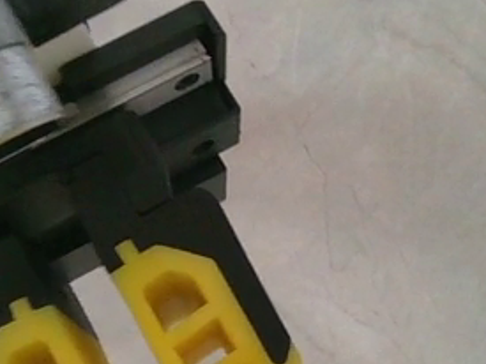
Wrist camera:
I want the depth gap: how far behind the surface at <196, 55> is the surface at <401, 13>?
Just about 336 mm.
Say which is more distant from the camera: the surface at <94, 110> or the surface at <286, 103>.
the surface at <286, 103>
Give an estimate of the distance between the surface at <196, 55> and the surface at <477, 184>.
326 mm or so.
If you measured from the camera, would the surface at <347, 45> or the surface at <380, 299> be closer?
The surface at <380, 299> is closer.
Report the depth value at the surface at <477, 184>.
441 mm, roughly.
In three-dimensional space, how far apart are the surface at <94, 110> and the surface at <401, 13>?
Around 384 mm, point to point.
